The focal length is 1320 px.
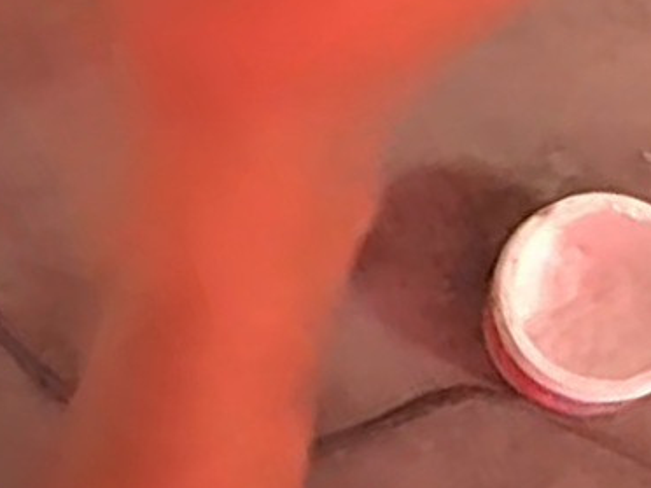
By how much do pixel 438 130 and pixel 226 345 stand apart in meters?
0.521

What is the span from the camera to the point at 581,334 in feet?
2.412

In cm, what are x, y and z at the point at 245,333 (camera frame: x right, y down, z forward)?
(-1.6, 1.8, 26.9)

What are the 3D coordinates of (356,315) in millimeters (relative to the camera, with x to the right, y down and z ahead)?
(18, 41, 754)

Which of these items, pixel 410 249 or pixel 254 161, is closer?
pixel 254 161

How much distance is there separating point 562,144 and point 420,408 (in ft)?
0.582

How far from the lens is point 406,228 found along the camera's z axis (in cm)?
76.3

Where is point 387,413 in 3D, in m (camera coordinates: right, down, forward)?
(0.035, 0.095, 0.738)

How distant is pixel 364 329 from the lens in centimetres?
75.2

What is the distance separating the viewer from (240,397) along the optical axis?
10.96 inches

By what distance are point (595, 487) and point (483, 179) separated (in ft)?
0.610

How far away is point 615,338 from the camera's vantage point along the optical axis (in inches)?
28.90

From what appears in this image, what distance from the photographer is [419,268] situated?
29.86 inches

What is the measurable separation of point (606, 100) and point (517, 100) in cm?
5.2

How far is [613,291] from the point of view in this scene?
0.735 meters

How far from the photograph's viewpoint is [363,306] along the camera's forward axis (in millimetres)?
756

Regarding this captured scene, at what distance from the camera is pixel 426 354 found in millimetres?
745

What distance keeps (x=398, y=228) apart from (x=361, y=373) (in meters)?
0.087

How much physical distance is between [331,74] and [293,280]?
1.77 inches
